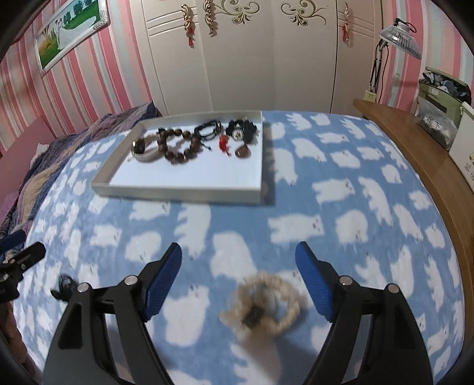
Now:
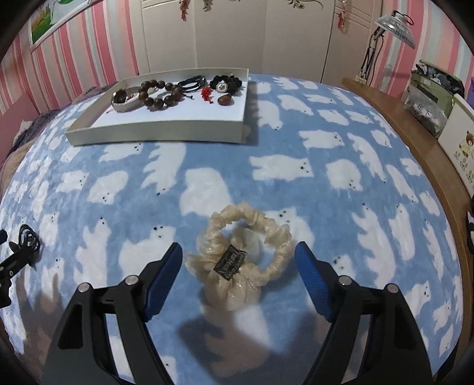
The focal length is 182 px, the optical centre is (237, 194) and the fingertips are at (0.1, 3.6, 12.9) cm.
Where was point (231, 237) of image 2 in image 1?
[254, 297]
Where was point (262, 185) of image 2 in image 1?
[279, 248]
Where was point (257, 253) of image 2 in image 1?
[274, 307]
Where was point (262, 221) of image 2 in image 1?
[278, 284]
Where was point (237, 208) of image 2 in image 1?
[258, 276]
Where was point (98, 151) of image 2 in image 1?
[127, 207]
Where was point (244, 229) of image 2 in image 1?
[264, 290]
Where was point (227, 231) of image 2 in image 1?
[251, 293]
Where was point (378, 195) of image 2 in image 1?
[383, 241]
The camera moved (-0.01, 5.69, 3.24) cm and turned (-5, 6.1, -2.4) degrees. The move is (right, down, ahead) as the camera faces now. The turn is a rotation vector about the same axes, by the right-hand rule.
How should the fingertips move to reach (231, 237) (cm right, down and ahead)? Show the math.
In image 1: (254, 297)
Lens distortion: too large to triangulate
Estimated depth ≈ 14.4 cm
Right of the camera = (x - centre x) × depth / focal length = (231 - 237) × 14.4 / 182 = -0.5 cm
Down from the camera = (y - centre y) × depth / focal length = (237 - 194) × 14.4 / 182 = 3.4 cm
Offset = (right, down, depth) - fingertips = (-0.5, 3.4, 14.4) - (0.1, 3.6, 12.9) = (-0.6, -0.2, 1.5) cm
Between the fingers? maybe
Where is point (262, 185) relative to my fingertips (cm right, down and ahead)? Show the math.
In image 1: (279, 248)
Lens distortion: small
Without the rotation = (279, 248) rotated by (5, -6.1, 2.4) degrees = (256, 232)
Shift in y = 232 - 185 = 47 px
Pixels from centre = 232 - 194 = 38 px
Depth = (focal length × move down - pixels from centre × move ahead) / shift = (182 × 5.69 - 38 × 3.24) / 47 = (1035.58 - 123.12) / 47 = 912.46 / 47 = 19.4 cm
Right of the camera = (x - centre x) × depth / focal length = (262 - 237) × 19.4 / 182 = 2.7 cm
Down from the camera = (y - centre y) × depth / focal length = (185 - 194) × 19.4 / 182 = -1.0 cm
Offset = (right, down, depth) - fingertips = (2.7, -1.0, 19.4) - (0.1, 3.6, 12.9) = (2.6, -4.6, 6.5) cm
Between the fingers? no
